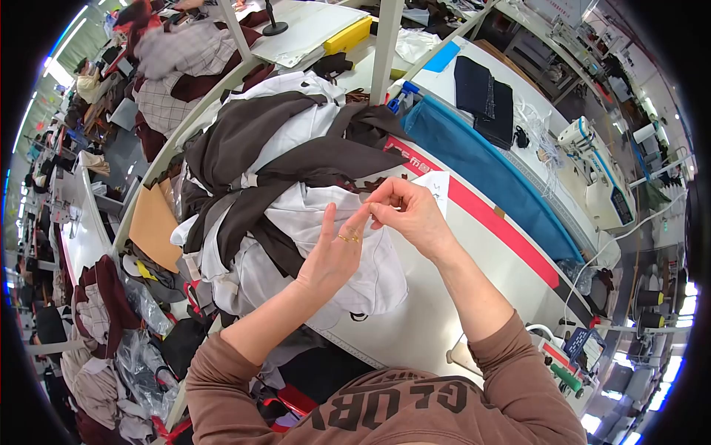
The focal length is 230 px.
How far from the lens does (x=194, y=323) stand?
0.531 metres

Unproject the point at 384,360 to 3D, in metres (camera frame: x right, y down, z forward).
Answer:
(0.073, 0.310, 0.482)

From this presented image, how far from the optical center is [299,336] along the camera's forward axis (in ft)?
2.280

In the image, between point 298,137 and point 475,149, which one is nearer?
point 298,137

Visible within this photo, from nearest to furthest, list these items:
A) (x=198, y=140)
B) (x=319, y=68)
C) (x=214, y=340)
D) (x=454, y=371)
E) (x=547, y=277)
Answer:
(x=214, y=340), (x=198, y=140), (x=454, y=371), (x=547, y=277), (x=319, y=68)

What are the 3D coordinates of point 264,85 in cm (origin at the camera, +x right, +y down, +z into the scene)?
(-18.9, -30.6, 38.2)

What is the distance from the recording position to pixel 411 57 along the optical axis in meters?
0.757

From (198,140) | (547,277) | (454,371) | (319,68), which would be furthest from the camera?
(319,68)

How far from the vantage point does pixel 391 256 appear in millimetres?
404

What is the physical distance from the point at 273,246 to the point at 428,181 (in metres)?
0.399

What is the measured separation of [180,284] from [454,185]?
0.907 metres

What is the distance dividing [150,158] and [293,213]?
1.077m

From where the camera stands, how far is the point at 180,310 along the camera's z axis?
58.2 cm

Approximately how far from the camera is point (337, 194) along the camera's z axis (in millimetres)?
370

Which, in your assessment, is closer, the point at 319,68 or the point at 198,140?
the point at 198,140

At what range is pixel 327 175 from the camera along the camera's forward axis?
0.403 metres

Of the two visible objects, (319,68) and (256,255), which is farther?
(319,68)

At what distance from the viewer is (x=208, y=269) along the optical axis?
0.361 metres

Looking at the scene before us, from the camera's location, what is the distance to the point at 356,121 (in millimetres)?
498

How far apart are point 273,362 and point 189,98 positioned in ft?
3.644

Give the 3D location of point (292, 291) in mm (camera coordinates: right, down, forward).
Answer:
(-80, 78, 280)

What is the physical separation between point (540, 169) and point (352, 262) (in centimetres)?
75.9

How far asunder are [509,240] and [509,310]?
375mm
